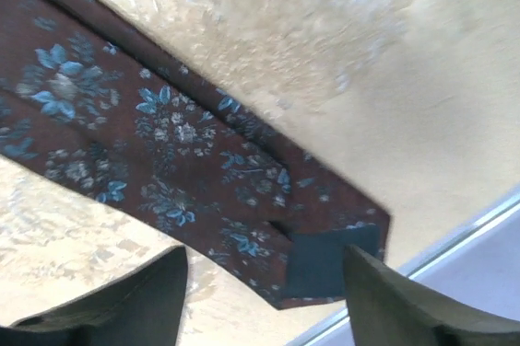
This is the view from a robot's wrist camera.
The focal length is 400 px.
State the lateral offset of the necktie seen at column 6, row 54 with respect to the gripper tips.
=> Left: 9.0 cm
Still short of the necktie seen at column 6, row 54 after the jaws advance 7 cm straight ahead?
=> No
